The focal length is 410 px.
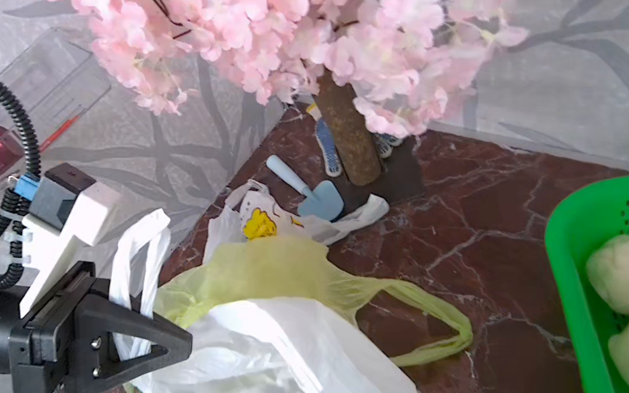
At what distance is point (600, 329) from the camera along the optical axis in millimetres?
446

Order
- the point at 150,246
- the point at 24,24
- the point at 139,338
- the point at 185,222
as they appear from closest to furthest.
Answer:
the point at 150,246 < the point at 139,338 < the point at 24,24 < the point at 185,222

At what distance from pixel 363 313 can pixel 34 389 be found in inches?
16.28

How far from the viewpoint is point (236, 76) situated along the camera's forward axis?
475 millimetres

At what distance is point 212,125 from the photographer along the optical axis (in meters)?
0.823

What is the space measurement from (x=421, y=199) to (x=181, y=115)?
1.494 feet

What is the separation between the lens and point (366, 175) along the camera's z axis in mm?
662

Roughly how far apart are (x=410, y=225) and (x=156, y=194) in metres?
0.473

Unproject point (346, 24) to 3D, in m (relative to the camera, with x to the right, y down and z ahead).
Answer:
(0.027, -0.162, 0.427)

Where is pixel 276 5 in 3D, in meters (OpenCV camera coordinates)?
(-0.036, -0.154, 0.354)

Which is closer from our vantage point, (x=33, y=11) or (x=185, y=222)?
(x=33, y=11)

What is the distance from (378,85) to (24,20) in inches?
21.23

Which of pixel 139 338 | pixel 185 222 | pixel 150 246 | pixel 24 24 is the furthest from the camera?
pixel 185 222

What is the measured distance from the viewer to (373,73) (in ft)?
0.956

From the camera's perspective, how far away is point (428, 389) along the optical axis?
1.594ft

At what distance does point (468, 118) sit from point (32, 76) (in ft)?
2.201

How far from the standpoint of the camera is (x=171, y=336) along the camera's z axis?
0.869 ft

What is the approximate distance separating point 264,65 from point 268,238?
7.89 inches

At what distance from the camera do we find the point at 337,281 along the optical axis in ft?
1.641

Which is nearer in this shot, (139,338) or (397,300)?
(139,338)

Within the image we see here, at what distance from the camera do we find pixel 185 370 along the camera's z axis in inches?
11.99

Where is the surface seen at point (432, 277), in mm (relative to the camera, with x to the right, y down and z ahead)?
(143, 97, 560)

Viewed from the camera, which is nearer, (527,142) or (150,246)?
(150,246)
